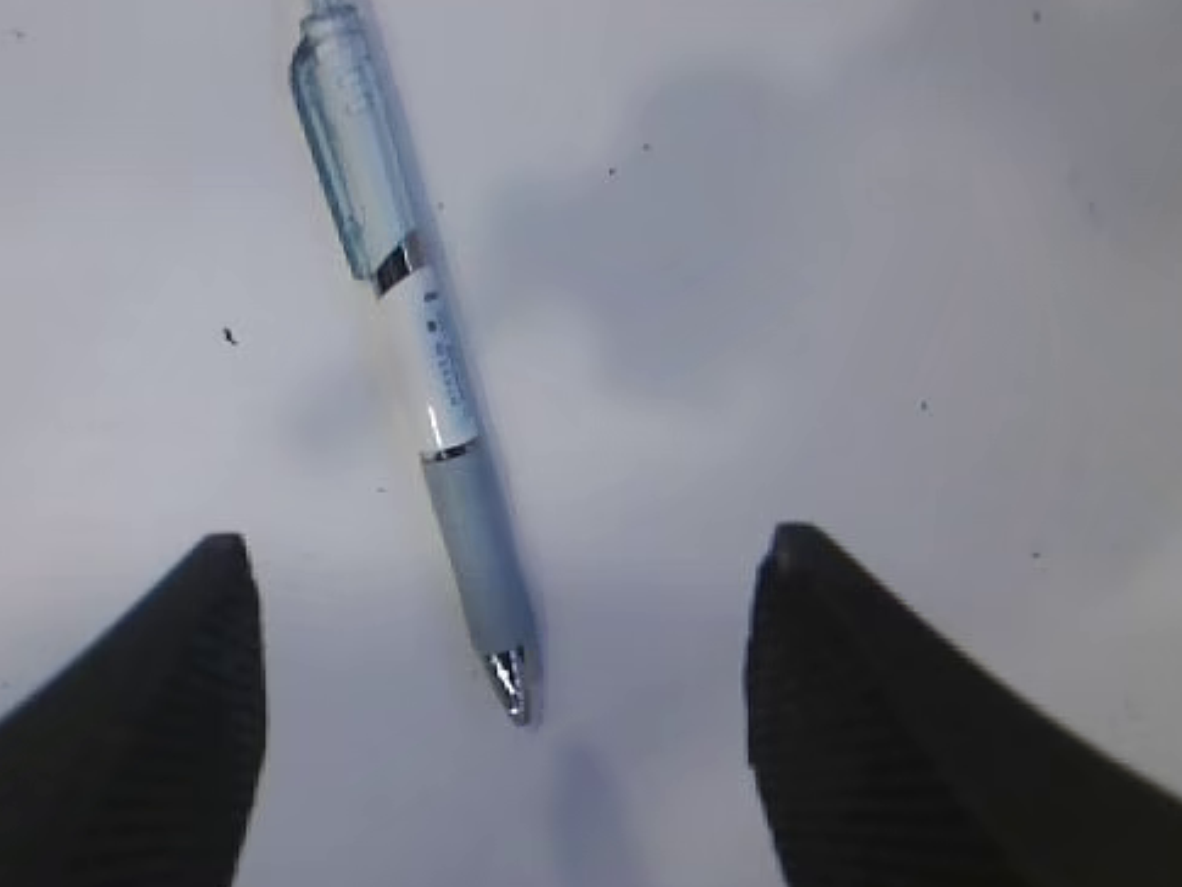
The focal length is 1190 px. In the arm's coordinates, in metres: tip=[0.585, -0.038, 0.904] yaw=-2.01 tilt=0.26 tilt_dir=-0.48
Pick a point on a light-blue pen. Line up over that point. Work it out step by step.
Light-blue pen: pixel (408, 300)
Where the gripper would land: (480, 346)
Error right in the picture ≈ -0.014 m
Error up in the picture ≈ 0.010 m
Picture right, in the arm's axes = (cos(yaw), sin(yaw)) = (cos(-2.01), sin(-2.01)) = (-0.425, -0.905)
Picture up, in the arm's axes = (-sin(yaw), cos(yaw)) = (0.905, -0.425)
Move = error right × picture right + error up × picture up = -0.014 × (-0.425, -0.905) + 0.010 × (0.905, -0.425) = (0.015, 0.008) m
New position = tip + move = (0.585, -0.038) + (0.015, 0.008) = (0.600, -0.030) m
Distance to move = √(0.015² + 0.008²) = 0.017 m
Lined up before the move (within 0.02 m)? 0.017 < 0.02, so yes
